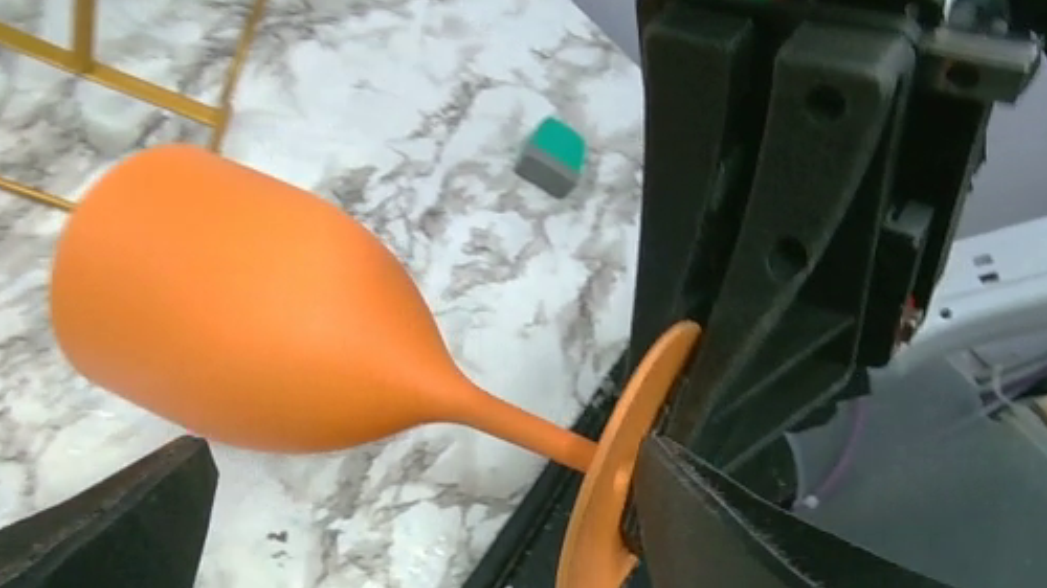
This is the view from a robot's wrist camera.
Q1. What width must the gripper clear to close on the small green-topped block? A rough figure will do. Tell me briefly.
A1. About 5 centimetres, judging by the image.

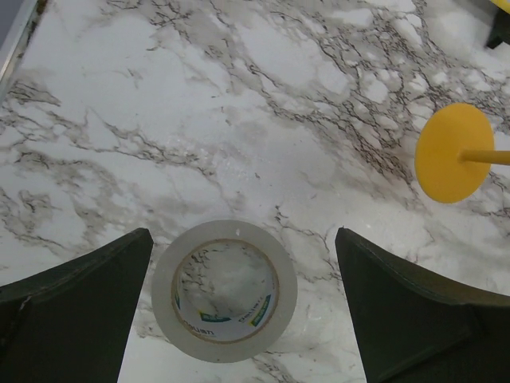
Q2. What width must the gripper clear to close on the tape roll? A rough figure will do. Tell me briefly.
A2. About 11 centimetres, judging by the image.

